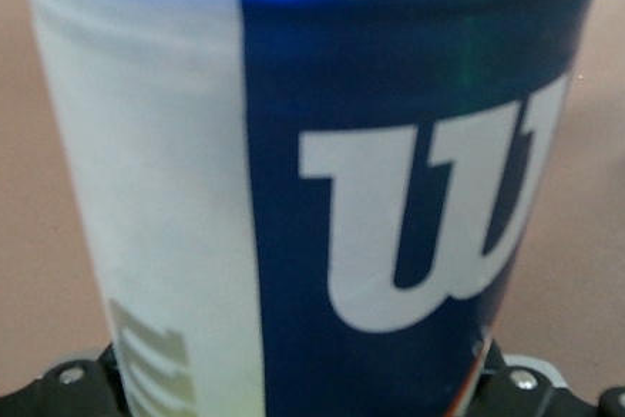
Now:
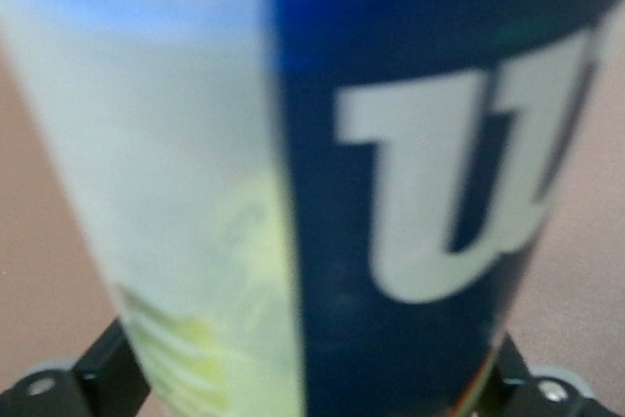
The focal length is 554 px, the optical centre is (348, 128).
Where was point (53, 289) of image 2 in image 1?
out of view
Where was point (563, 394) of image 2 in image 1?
on the gripper
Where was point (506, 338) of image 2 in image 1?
on the gripper
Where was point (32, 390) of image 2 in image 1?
on the gripper
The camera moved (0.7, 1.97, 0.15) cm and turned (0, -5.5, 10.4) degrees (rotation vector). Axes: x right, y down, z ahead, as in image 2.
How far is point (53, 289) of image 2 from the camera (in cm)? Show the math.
In image 1: out of view, so can't triangulate
Estimated depth ≈ 23.8 cm
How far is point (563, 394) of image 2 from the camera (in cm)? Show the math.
In image 1: it moves with the camera, so can't triangulate
Estimated depth ≈ 10.5 cm
